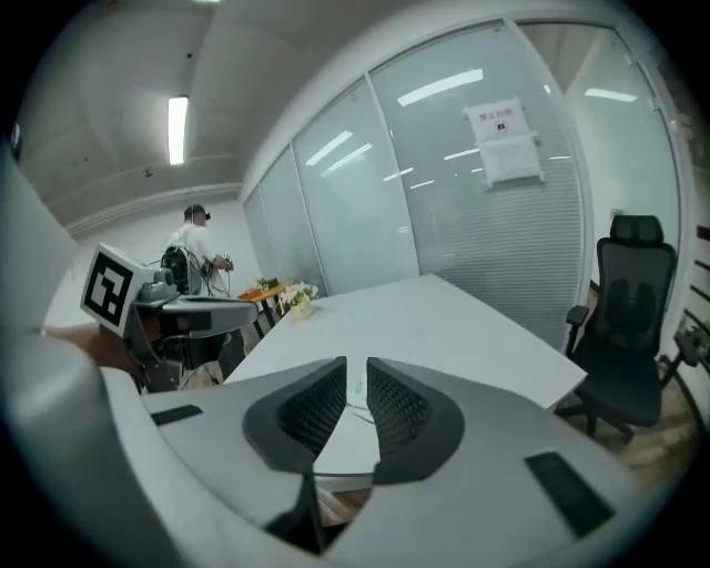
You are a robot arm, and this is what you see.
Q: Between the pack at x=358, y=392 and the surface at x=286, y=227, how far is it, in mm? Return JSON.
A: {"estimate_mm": 2298}
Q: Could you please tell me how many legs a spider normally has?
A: Eight legs
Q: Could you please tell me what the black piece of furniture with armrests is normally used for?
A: Sitting on
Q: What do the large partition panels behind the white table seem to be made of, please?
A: They seem to be made of glass.
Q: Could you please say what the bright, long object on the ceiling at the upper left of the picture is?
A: A ceiling light
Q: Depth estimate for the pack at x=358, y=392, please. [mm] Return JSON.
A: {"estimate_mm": 350}
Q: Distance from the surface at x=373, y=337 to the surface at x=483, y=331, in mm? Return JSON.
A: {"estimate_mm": 368}
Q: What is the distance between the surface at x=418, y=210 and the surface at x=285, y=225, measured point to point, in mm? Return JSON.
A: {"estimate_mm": 1833}
